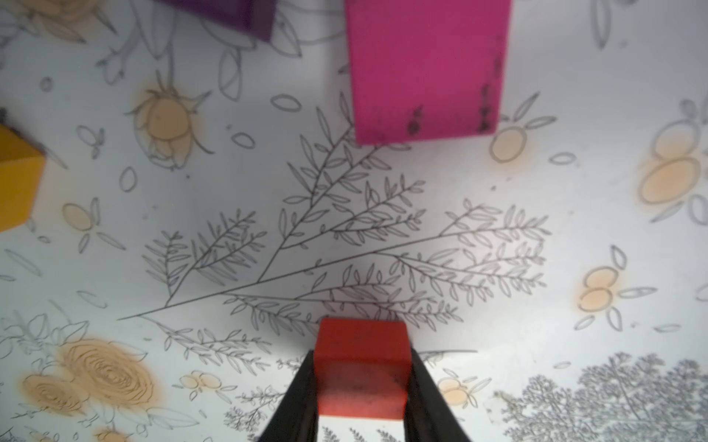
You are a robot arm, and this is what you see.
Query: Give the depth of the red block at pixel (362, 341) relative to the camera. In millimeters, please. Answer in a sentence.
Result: Along the camera's viewing axis, the red block at pixel (362, 341) is 83 millimeters out.
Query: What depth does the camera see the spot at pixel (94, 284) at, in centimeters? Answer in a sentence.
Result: In this image, the depth of the spot at pixel (94, 284) is roughly 9.1 centimeters.
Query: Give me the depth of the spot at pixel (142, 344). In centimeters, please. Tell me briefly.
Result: The depth of the spot at pixel (142, 344) is 10.2 centimeters.
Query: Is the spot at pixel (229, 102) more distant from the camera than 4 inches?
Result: no
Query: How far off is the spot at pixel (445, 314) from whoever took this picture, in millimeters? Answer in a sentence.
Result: Seen from the camera, the spot at pixel (445, 314) lies at a depth of 85 millimeters.
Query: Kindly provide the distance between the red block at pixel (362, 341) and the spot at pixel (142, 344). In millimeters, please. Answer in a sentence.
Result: Measured point to point, the red block at pixel (362, 341) and the spot at pixel (142, 344) are 93 millimeters apart.
